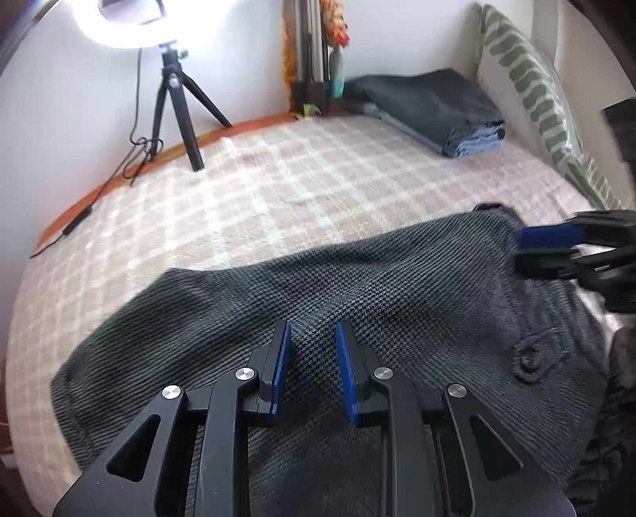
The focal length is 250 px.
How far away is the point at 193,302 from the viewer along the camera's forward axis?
0.460 ft

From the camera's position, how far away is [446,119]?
0.853 feet

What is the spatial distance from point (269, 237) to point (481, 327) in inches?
6.87

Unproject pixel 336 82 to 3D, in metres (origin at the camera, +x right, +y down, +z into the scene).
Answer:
(0.040, -0.309, 0.335)

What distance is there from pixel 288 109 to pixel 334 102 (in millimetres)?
102

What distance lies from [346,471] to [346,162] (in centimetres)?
29.5

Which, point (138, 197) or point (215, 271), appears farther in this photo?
point (138, 197)

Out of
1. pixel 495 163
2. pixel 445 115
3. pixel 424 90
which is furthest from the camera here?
pixel 424 90

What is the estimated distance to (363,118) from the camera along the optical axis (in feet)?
1.25

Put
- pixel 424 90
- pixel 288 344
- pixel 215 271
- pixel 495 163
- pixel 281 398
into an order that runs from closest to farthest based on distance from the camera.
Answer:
pixel 281 398 < pixel 288 344 < pixel 215 271 < pixel 495 163 < pixel 424 90

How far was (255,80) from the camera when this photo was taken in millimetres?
346

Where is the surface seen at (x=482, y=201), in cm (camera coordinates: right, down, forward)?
(20.2, -7.4, 23.6)

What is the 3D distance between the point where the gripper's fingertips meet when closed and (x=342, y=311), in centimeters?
1.8

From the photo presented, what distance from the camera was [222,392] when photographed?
6.7 centimetres

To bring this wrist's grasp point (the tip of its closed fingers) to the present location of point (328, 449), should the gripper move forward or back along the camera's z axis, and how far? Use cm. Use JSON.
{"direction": "back", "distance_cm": 3.4}

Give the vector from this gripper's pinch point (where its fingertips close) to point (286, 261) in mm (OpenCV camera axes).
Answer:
(-17, -36, 28)

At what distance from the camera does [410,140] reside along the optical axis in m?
0.33

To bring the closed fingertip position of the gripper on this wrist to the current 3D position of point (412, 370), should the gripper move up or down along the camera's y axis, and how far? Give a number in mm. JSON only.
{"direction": "down", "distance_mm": 24}

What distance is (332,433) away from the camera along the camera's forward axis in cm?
10.2

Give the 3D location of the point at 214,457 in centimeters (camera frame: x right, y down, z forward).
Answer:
(-2.4, 4.7, 4.1)

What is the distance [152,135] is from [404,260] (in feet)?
1.38

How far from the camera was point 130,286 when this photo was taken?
0.583 feet

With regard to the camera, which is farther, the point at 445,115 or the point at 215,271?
the point at 445,115

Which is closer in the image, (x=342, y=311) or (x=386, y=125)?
(x=342, y=311)

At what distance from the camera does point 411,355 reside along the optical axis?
12.1 cm

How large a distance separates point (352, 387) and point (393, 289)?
7.6cm

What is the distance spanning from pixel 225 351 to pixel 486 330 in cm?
15.9
